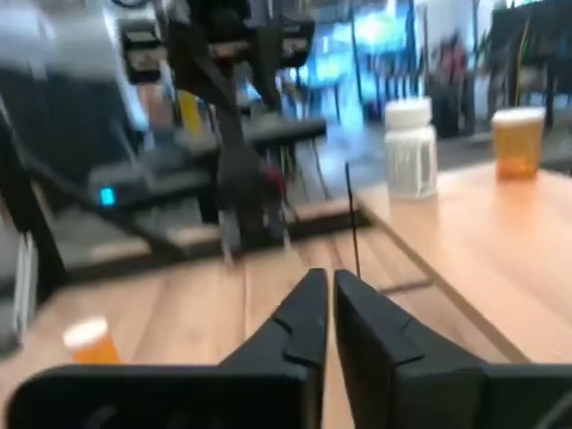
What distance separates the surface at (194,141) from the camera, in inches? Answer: around 48.6 inches
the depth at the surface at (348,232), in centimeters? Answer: around 71.3 centimeters
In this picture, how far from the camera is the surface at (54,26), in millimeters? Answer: around 3548 millimeters
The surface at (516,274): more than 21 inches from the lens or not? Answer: no
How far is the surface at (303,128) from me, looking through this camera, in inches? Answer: around 47.9 inches
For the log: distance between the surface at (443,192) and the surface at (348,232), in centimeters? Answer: around 32.9 centimeters
